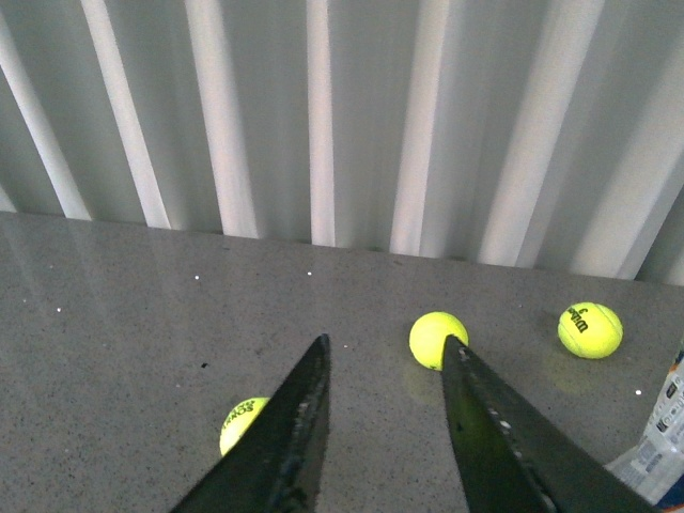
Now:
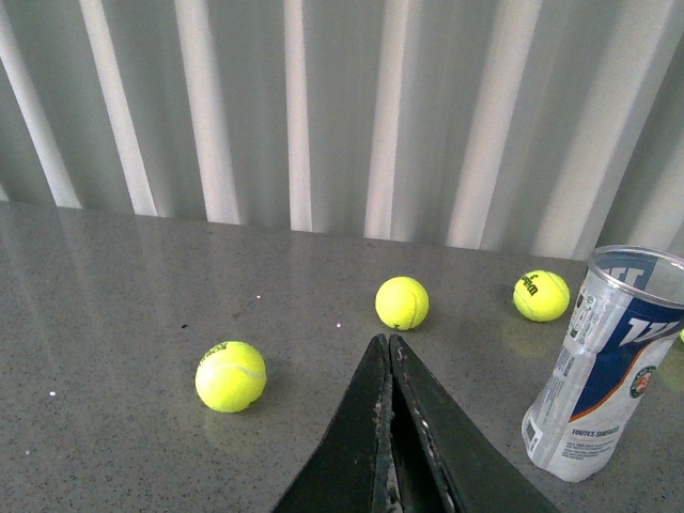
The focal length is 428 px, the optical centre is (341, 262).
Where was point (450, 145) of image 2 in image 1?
[488, 157]
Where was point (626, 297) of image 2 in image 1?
out of view
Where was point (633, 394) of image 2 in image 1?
out of view
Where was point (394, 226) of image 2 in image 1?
[424, 241]
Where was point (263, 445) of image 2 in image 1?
out of view
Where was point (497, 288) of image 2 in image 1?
[538, 314]
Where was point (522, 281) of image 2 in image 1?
[568, 314]
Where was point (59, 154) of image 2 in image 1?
[66, 163]
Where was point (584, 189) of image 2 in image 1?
[635, 205]
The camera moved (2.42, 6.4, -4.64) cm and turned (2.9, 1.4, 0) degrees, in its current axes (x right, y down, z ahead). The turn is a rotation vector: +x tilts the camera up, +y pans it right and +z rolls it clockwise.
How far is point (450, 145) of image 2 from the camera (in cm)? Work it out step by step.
In image 1: (488, 157)
Lens distortion: small
Without the rotation = (488, 157) rotated by (-2.9, -1.4, 0) degrees = (475, 180)
Disparity in y = 180 − 145 = 35 px
Pixels from centre = 180 − 262 = -82 px
Depth = (focal length × move down − pixels from centre × move ahead) / disparity = (428 × 6.4 − (-82) × (-4.64)) / 35 = (2739.2 − 380.48) / 35 = 2358.72 / 35 = 67.4 cm
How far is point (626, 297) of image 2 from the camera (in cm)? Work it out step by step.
In image 1: out of view, so can't triangulate
Depth by eye ≈ 27.2 cm
